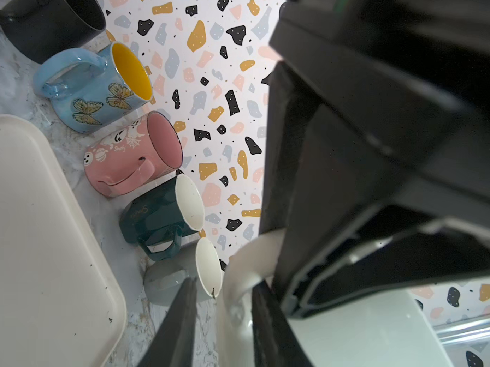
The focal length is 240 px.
<question>Measuring x from the photo's centre, increasing to the right, is the black mug located at (52, 19)'s horizontal error negative or positive?</question>
<answer>negative</answer>
<question>If the pink mug located at (139, 152) were turned to face the black mug located at (52, 19), would it be facing to the right or left in the photo?</question>
<answer>left</answer>
